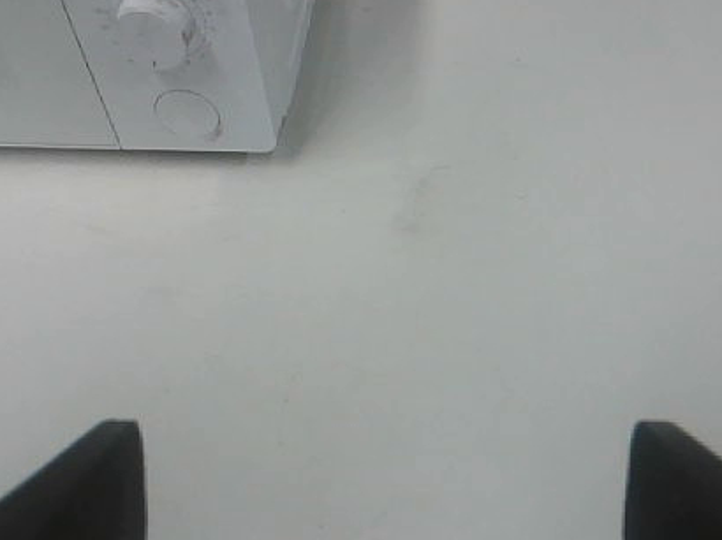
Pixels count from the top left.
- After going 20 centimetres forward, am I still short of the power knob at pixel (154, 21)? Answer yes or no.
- yes
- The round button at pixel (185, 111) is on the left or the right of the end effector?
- left
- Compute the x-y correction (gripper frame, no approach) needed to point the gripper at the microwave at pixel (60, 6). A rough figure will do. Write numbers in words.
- fifteen centimetres to the left / three centimetres up
